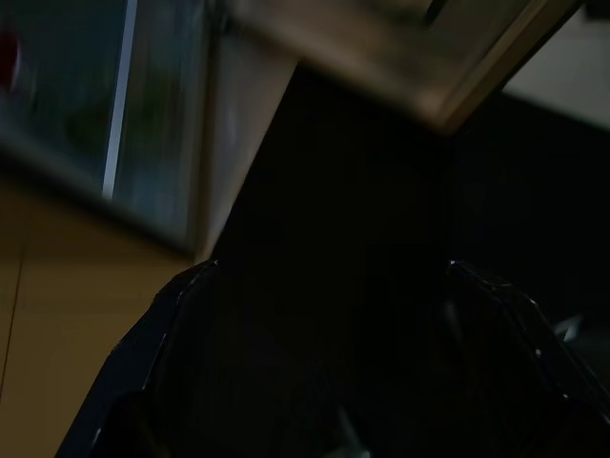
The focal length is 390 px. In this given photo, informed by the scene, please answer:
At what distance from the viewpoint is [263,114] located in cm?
80.8

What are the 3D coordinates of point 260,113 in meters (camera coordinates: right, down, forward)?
(-0.111, -0.234, 0.807)

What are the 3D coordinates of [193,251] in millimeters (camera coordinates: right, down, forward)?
(-222, 45, 713)

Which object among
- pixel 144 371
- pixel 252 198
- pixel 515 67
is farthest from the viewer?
pixel 252 198

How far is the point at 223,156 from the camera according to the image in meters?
0.78

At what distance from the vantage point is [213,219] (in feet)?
2.46

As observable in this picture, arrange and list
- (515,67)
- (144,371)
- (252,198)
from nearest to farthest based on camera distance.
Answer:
(144,371) → (515,67) → (252,198)

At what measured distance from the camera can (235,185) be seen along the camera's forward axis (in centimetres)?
76.3

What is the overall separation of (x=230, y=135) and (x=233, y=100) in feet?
0.26

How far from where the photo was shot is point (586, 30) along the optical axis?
2.876 feet

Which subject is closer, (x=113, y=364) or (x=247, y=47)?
(x=113, y=364)

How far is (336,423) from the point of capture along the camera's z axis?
2.128 feet

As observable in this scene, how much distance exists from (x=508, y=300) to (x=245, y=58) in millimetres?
854

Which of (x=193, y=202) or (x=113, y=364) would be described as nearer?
(x=113, y=364)

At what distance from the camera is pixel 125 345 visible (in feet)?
0.24

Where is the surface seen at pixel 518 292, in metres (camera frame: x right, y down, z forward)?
(0.045, 0.015, 0.087)

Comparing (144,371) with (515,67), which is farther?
(515,67)

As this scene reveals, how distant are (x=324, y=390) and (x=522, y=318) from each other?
2.093ft

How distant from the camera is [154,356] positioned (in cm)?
7.0

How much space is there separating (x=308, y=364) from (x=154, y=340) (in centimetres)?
63.6

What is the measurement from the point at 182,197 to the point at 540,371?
2.152 feet

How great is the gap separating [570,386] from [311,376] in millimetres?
646

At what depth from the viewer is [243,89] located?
2.669 feet
